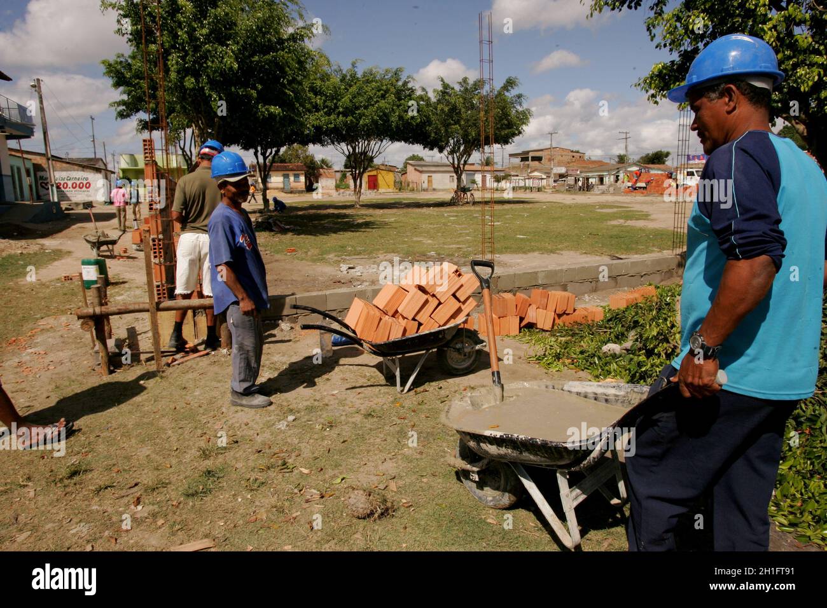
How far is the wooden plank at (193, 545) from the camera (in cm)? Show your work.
Edge pixels: (171, 551), (215, 542)
Real span ≈ 24.3 cm
Span in pixels = sqrt((215 - 171)^2 + (551 - 542)^2) = 45 px
Focal length ≈ 520 px
Distance from the camera = focal length * real span / span in pixels = 520 * 24.3 / 45 = 280.8 cm
